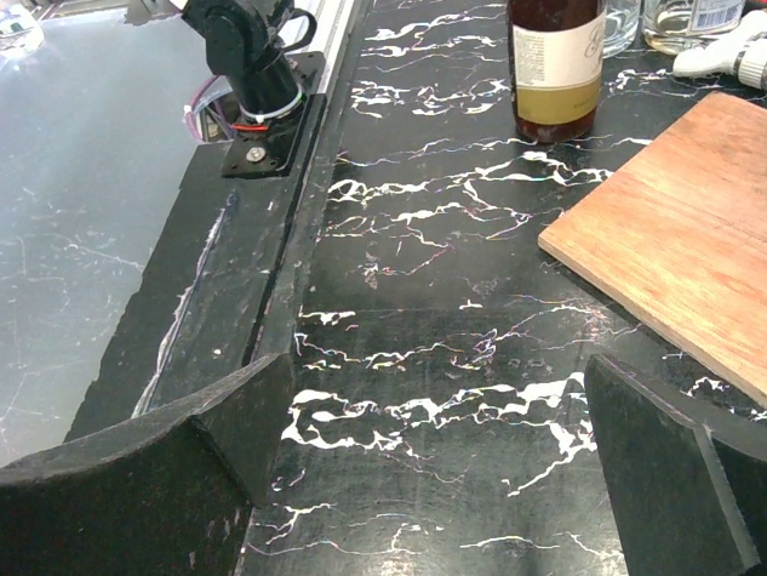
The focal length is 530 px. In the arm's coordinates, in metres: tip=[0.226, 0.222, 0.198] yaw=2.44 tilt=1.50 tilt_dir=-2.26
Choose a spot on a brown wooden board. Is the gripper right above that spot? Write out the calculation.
Brown wooden board: pixel (723, 233)
Going straight down, the gripper lands at: (482, 518)
Offset right in the image ≈ 0.180 m
Offset up in the image ≈ 0.174 m
Image right, in the arm's axes = (cos(yaw), sin(yaw)) = (cos(2.44), sin(2.44)) = (-0.764, 0.645)
Image up, in the arm's axes = (-sin(yaw), cos(yaw)) = (-0.645, -0.764)
Move = offset right * image right + offset up * image up = 0.180 * (-0.764, 0.645) + 0.174 * (-0.645, -0.764) = (-0.250, -0.017) m
Target = tip + move = (0.226, 0.222) + (-0.250, -0.017) = (-0.024, 0.205) m
Distance to move = sqrt((-0.250)^2 + (-0.017)^2) = 0.251 m
Lined up (within 0.02 m)? 0.251 >= 0.02, so no
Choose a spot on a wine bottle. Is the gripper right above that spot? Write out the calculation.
Wine bottle: pixel (555, 27)
Going straight down, the gripper lands at: (482, 518)
Offset right in the image ≈ 0.080 m
Offset up in the image ≈ 0.315 m
Image right, in the arm's axes = (cos(yaw), sin(yaw)) = (cos(2.44), sin(2.44)) = (-0.764, 0.645)
Image up, in the arm's axes = (-sin(yaw), cos(yaw)) = (-0.645, -0.764)
Move = offset right * image right + offset up * image up = 0.080 * (-0.764, 0.645) + 0.315 * (-0.645, -0.764) = (-0.264, -0.189) m
Target = tip + move = (0.226, 0.222) + (-0.264, -0.189) = (-0.038, 0.033) m
Distance to move = sqrt((-0.264)^2 + (-0.189)^2) = 0.325 m
Lined up (within 0.02 m)? 0.325 >= 0.02, so no
